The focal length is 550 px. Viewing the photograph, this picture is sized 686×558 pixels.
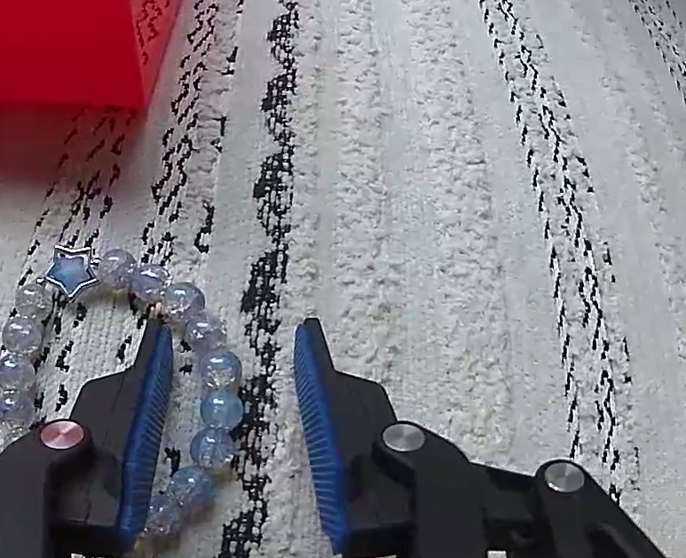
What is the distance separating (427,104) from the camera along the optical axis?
18.1 centimetres

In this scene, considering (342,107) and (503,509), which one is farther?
(342,107)

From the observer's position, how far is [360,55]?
186mm

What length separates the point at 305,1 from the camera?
0.195 m

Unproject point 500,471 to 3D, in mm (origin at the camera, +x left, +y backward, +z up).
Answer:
(-27, -85, -32)

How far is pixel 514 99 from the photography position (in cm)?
19.1

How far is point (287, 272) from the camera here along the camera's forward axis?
0.475 feet

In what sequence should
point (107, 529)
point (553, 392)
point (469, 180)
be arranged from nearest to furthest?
point (107, 529), point (553, 392), point (469, 180)

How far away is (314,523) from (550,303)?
0.091 metres

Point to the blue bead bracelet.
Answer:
[128, 366]

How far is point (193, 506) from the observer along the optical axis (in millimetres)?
113

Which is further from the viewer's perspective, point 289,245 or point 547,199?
point 547,199

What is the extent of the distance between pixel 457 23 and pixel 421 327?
0.133 meters

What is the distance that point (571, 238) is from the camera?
0.168m

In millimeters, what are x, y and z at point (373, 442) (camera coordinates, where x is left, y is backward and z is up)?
(-6, -86, -26)

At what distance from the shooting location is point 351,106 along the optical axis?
17.4cm

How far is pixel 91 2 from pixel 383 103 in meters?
0.100

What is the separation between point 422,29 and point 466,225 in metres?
0.089
